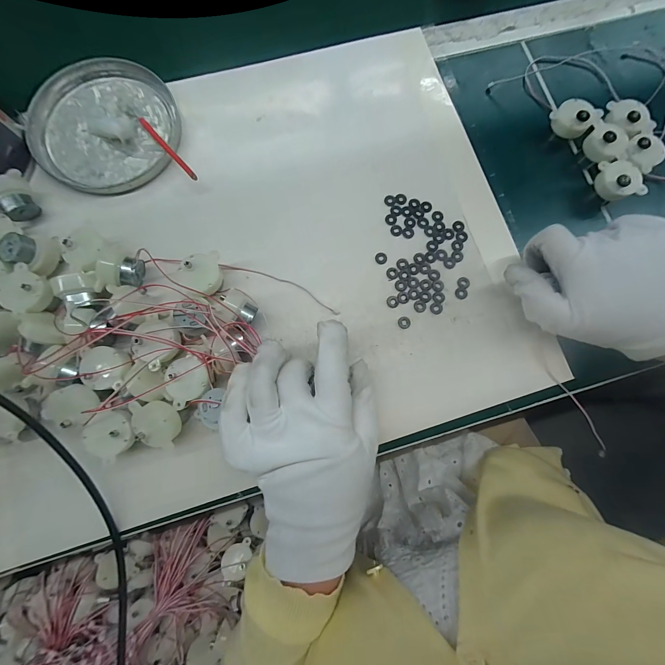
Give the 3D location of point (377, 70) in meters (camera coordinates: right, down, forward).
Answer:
(0.045, -0.263, 0.305)

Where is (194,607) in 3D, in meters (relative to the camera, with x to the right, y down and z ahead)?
(-0.137, 0.273, 0.302)

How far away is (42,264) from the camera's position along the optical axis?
248 mm

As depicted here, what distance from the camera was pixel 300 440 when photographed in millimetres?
200

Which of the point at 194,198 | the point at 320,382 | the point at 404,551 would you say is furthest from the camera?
the point at 194,198

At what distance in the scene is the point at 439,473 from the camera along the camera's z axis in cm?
32.4

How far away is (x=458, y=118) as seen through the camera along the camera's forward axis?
0.30m

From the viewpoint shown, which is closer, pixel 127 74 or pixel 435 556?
pixel 435 556

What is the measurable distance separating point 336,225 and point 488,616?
0.941 ft

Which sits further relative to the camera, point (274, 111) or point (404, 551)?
point (274, 111)

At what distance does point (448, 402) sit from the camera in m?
0.26

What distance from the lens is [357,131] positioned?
0.29m

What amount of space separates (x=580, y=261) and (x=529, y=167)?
0.449 ft

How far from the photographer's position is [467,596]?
0.18m

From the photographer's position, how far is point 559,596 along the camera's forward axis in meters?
0.16

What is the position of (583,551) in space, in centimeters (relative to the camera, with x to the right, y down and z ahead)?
(14.5, 12.7, 17.6)

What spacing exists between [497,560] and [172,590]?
308 mm

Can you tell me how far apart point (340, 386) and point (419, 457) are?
0.17m

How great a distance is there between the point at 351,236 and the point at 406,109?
145 millimetres

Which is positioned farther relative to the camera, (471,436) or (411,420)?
(471,436)

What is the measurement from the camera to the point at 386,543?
25.8 cm

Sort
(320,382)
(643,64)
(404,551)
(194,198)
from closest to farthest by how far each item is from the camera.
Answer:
1. (320,382)
2. (404,551)
3. (194,198)
4. (643,64)

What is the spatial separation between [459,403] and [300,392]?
0.14 meters
